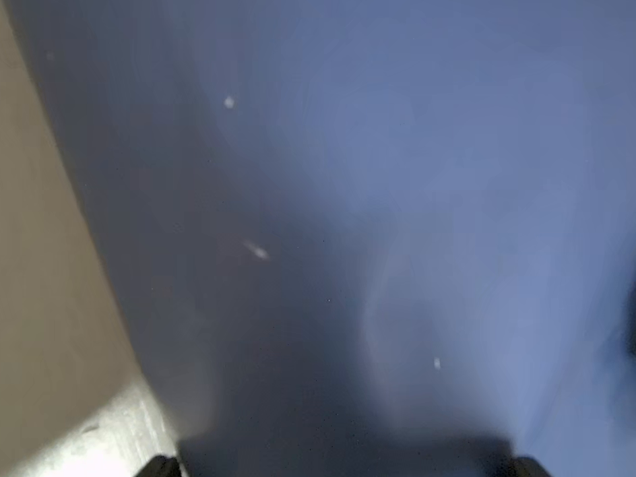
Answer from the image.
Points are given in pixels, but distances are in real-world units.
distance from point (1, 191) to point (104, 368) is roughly 4 centimeters
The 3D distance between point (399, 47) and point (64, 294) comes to 9 centimeters.
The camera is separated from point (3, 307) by 10 centimeters.
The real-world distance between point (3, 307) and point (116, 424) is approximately 4 centimeters.
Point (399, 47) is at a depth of 5 centimeters.
